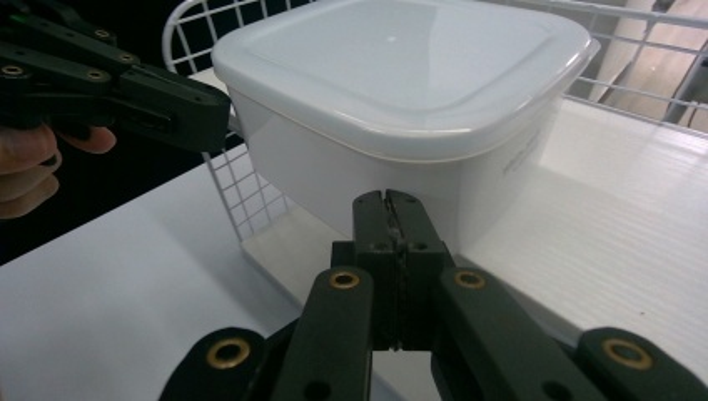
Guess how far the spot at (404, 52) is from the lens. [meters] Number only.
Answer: 0.169
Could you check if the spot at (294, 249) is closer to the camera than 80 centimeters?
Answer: yes
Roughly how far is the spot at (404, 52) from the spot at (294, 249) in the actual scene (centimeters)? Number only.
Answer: 26.6
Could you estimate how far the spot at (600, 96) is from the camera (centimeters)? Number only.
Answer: 164.6
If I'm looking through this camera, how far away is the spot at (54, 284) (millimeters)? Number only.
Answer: 394
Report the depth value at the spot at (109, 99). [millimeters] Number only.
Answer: 161
